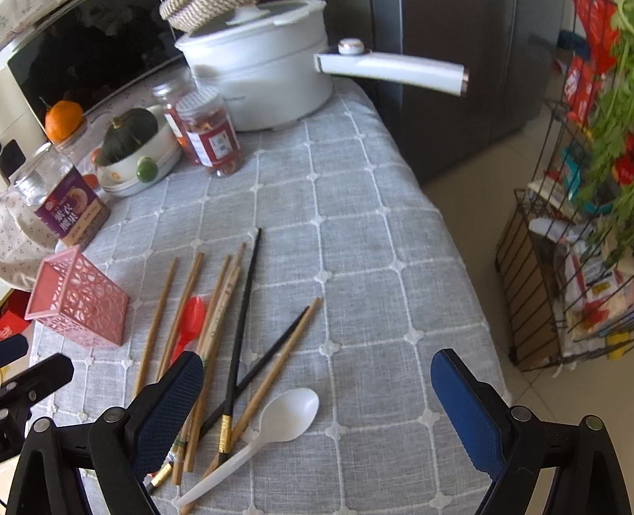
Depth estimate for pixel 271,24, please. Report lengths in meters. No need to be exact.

0.26 meters.

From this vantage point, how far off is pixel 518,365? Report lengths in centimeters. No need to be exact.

44 centimeters.

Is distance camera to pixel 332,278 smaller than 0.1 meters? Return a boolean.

False

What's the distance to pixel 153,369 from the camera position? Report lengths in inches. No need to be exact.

10 inches.

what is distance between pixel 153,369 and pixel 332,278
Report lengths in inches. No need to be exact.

8 inches.

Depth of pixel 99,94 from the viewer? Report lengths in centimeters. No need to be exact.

40 centimeters.

